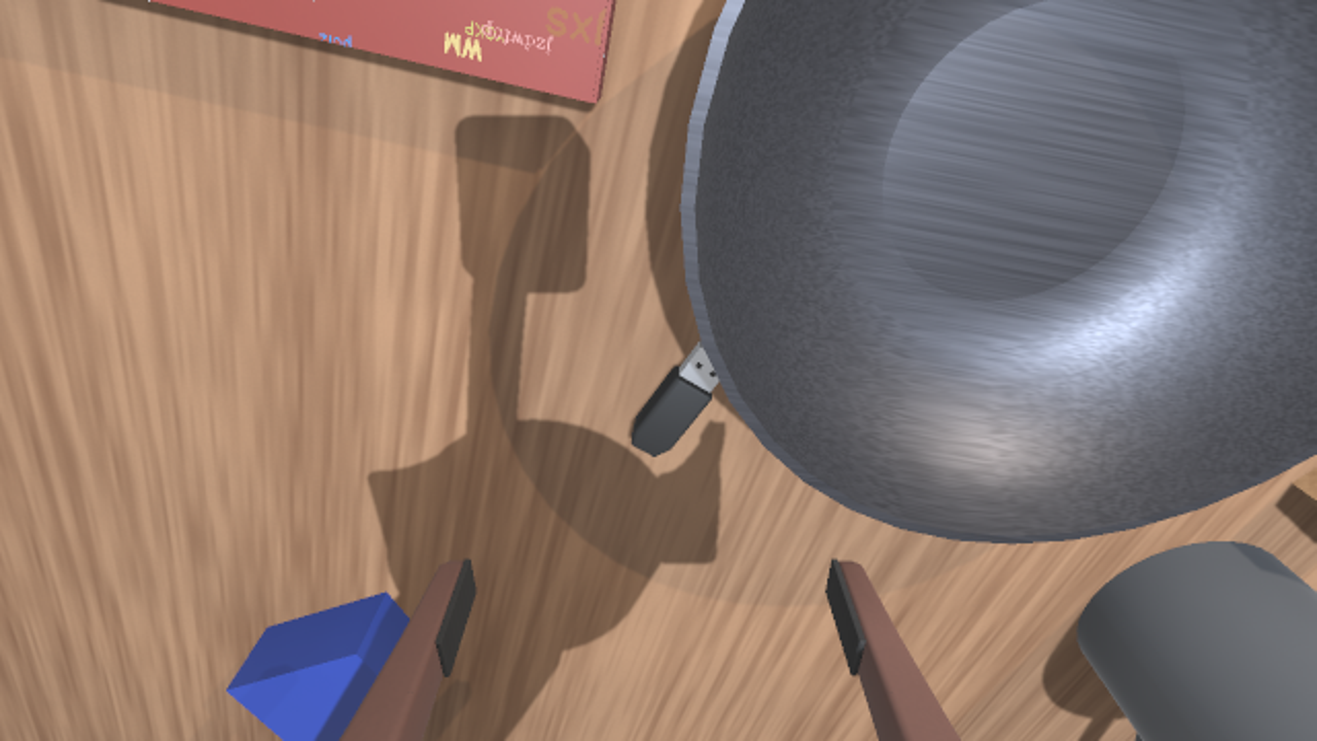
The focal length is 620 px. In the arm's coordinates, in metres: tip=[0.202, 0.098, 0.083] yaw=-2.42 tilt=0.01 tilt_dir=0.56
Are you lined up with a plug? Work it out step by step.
Plug: pixel (675, 404)
Going straight down, the gripper lands at: (654, 354)
Error right in the image: about 0.006 m
Error up in the image: about -0.012 m
Image right, in the arm's axes = (cos(yaw), sin(yaw)) = (cos(-2.42), sin(-2.42)) = (-0.751, -0.661)
Image up, in the arm's axes = (-sin(yaw), cos(yaw)) = (0.661, -0.751)
Move = error right * image right + error up * image up = 0.006 * (-0.751, -0.661) + (-0.012) * (0.661, -0.751) = (-0.012, 0.005) m
Target = tip + move = (0.202, 0.098) + (-0.012, 0.005) = (0.190, 0.103) m
Length of the move = sqrt((-0.012)^2 + 0.005^2) = 0.013 m
Lined up (within 0.02 m)? 0.013 < 0.02, so yes
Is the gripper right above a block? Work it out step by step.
Block: pixel (317, 667)
Going straight down, the gripper lands at: (654, 354)
Error right in the image: about -0.124 m
Error up in the image: about -0.117 m
Image right, in the arm's axes = (cos(yaw), sin(yaw)) = (cos(-2.42), sin(-2.42)) = (-0.751, -0.661)
Image up, in the arm's axes = (-sin(yaw), cos(yaw)) = (0.661, -0.751)
Move = error right * image right + error up * image up = -0.124 * (-0.751, -0.661) + (-0.117) * (0.661, -0.751) = (0.016, 0.170) m
Target = tip + move = (0.202, 0.098) + (0.016, 0.170) = (0.218, 0.268) m
Length of the move = sqrt(0.016^2 + 0.170^2) = 0.171 m
Lined up (within 0.02 m)? 0.171 >= 0.02, so no
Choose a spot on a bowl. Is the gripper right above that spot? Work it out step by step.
Bowl: pixel (1011, 254)
Going straight down, the gripper lands at: (654, 354)
Error right in the image: about 0.103 m
Error up in the image: about 0.035 m
Image right, in the arm's axes = (cos(yaw), sin(yaw)) = (cos(-2.42), sin(-2.42)) = (-0.751, -0.661)
Image up, in the arm's axes = (-sin(yaw), cos(yaw)) = (0.661, -0.751)
Move = error right * image right + error up * image up = 0.103 * (-0.751, -0.661) + 0.035 * (0.661, -0.751) = (-0.054, -0.094) m
Target = tip + move = (0.202, 0.098) + (-0.054, -0.094) = (0.148, 0.004) m
Length of the move = sqrt((-0.054)^2 + (-0.094)^2) = 0.108 m
Lined up (within 0.02 m)? 0.108 >= 0.02, so no
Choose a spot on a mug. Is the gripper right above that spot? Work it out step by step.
Mug: pixel (1206, 645)
Going straight down, the gripper lands at: (654, 354)
Error right in the image: about 0.189 m
Error up in the image: about -0.092 m
Image right, in the arm's axes = (cos(yaw), sin(yaw)) = (cos(-2.42), sin(-2.42)) = (-0.751, -0.661)
Image up, in the arm's axes = (-sin(yaw), cos(yaw)) = (0.661, -0.751)
Move = error right * image right + error up * image up = 0.189 * (-0.751, -0.661) + (-0.092) * (0.661, -0.751) = (-0.203, -0.056) m
Target = tip + move = (0.202, 0.098) + (-0.203, -0.056) = (-0.001, 0.042) m
Length of the move = sqrt((-0.203)^2 + (-0.056)^2) = 0.211 m
Lined up (within 0.02 m)? 0.211 >= 0.02, so no
